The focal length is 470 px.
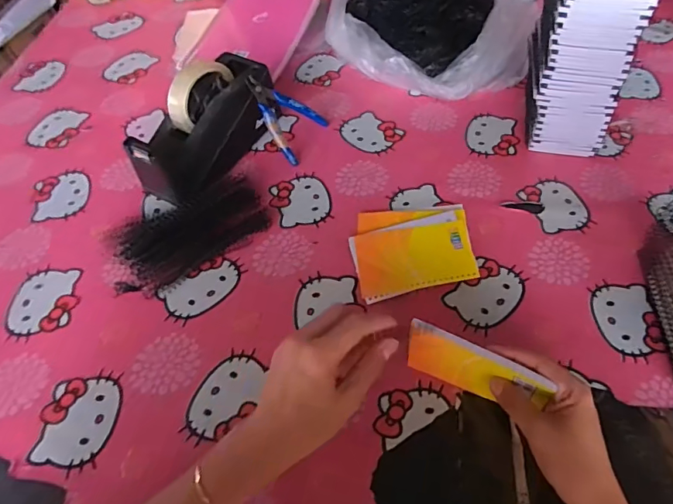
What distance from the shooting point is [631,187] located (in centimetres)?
56.1

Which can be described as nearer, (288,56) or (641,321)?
(641,321)

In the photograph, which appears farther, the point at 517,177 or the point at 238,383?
the point at 517,177

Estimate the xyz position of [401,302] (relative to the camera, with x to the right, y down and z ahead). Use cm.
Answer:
(7.4, 5.4, 52.4)

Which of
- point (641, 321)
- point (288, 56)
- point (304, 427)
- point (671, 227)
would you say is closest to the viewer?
point (304, 427)

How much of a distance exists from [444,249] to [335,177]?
18.9 cm

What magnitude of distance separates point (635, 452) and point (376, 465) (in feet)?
0.766

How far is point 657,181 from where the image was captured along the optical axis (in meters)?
0.558

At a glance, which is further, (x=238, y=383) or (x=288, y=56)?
(x=288, y=56)

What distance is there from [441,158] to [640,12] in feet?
0.955

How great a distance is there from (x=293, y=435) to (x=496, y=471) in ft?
0.623

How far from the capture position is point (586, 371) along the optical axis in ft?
1.495

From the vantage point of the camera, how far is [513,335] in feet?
1.605

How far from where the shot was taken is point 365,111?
70.4 cm

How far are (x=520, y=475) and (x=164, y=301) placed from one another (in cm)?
41.2

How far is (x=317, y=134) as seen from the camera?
0.690 m

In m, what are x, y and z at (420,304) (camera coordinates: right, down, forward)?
(0.095, 0.057, 0.519)

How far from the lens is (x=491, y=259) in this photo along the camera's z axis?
1.759 ft

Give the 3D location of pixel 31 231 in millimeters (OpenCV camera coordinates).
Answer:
(-381, -31, 669)

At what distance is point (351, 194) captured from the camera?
2.038ft

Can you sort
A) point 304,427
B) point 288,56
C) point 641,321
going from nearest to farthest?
1. point 304,427
2. point 641,321
3. point 288,56

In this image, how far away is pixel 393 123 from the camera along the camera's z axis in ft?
2.232

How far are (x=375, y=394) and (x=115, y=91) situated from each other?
2.143 feet
